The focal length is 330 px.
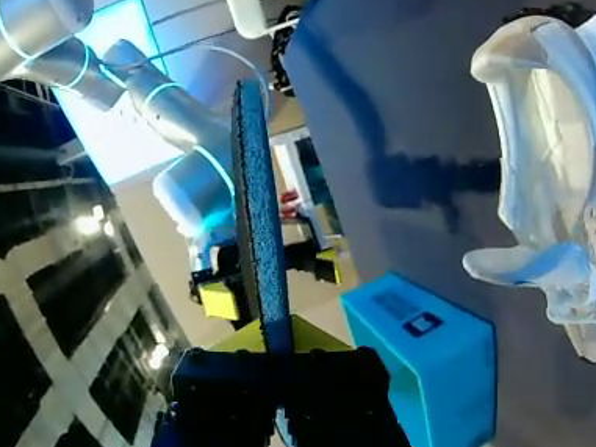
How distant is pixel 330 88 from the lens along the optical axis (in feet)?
2.281

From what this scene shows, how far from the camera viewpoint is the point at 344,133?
726 mm

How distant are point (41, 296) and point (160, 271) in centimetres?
288.3

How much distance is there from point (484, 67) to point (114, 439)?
5.954 metres

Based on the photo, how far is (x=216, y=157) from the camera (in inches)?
18.60

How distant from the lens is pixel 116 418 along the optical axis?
13.796 ft

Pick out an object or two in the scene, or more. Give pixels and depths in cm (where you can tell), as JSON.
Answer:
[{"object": "shoe", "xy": [562, 175], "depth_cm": 20.7}, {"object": "insole", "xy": [257, 214]}]

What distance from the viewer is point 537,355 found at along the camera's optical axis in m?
0.330

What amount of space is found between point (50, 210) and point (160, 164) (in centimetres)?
372.9

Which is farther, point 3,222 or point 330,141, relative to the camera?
point 3,222

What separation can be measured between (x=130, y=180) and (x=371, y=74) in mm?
2122

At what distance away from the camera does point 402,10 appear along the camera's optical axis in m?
0.347

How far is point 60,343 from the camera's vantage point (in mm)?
3653

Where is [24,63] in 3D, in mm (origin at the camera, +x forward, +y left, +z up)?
(262, 333, 186)

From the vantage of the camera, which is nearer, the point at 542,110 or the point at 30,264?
the point at 542,110

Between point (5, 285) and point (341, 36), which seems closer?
point (341, 36)

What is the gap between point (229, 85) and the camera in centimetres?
199.4

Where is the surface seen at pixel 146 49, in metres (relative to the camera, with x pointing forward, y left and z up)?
(1.427, 0.796, 0.902)
